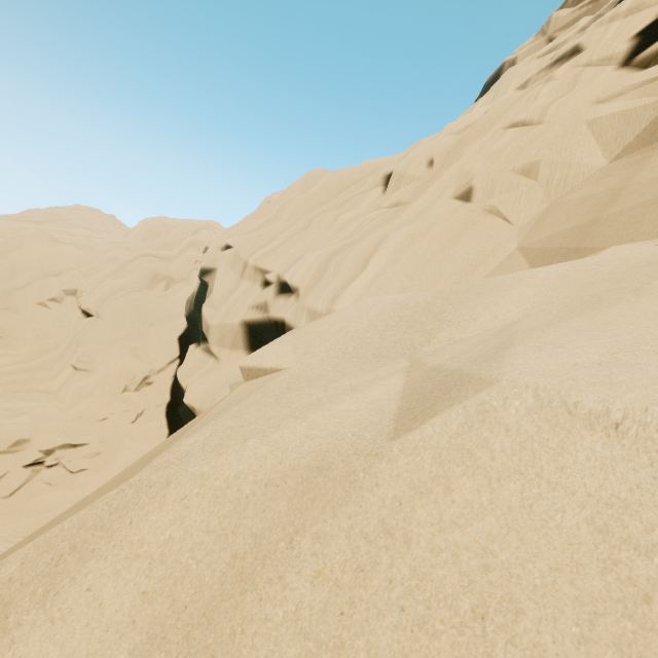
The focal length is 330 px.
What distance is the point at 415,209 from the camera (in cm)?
639

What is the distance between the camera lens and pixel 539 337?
1167 mm

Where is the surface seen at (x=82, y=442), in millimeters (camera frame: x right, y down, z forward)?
(-10811, 4988, 14445)

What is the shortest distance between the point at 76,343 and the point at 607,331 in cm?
2038

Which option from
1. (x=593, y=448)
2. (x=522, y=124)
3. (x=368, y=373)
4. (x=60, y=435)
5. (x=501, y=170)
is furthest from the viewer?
(x=60, y=435)

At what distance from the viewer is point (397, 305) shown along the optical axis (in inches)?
80.0

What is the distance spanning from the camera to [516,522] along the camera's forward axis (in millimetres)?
633

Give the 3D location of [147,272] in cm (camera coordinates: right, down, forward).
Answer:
(-1007, -311, 1825)

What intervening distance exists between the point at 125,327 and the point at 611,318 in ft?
62.5

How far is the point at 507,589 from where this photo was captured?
56cm

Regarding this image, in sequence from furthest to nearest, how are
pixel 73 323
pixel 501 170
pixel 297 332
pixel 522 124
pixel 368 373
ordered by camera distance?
pixel 73 323 → pixel 522 124 → pixel 501 170 → pixel 297 332 → pixel 368 373

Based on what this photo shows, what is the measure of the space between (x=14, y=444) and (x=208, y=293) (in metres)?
11.2

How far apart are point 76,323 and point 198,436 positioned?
2136 centimetres

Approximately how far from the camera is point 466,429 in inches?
30.7

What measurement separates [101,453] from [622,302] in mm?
18820

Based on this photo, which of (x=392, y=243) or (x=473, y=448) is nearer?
(x=473, y=448)

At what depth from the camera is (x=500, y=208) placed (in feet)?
17.6

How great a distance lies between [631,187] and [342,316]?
4163mm

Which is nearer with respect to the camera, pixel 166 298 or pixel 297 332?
pixel 297 332

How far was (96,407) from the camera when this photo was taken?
15.3 m

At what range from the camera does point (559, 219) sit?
451 cm

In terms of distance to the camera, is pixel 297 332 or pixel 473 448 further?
pixel 297 332

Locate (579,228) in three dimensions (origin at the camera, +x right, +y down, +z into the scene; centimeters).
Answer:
(298, -119, 392)
